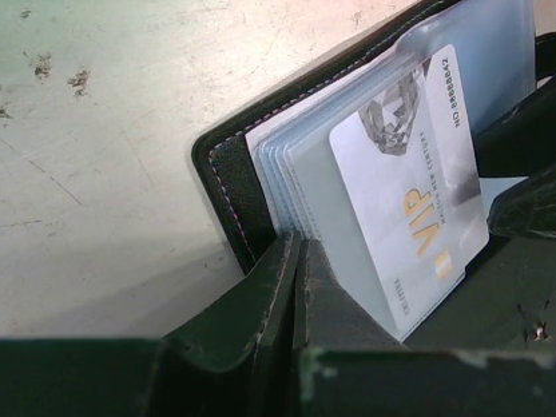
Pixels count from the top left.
Query: Would point column 167, row 219 be more than 0.3 meters from the camera in this shot?
Result: Nope
Query: How far is point column 296, row 48 from me, looking through this camera? Measure in m. Digits only.
Result: 0.138
Query: How far away from the viewer does point column 194, row 225 sit? Measure in m. Digits only.
Result: 0.133
Query: Distance of point column 390, row 66 from camera < 0.079 meters?
Result: Nope
Query: How far do you reckon point column 167, row 219 is from point column 455, row 142? Measure in m. Digits only.
Result: 0.105
Query: How far off is point column 435, row 31 from whoever took this picture? Measure in m. Digits only.
Result: 0.164
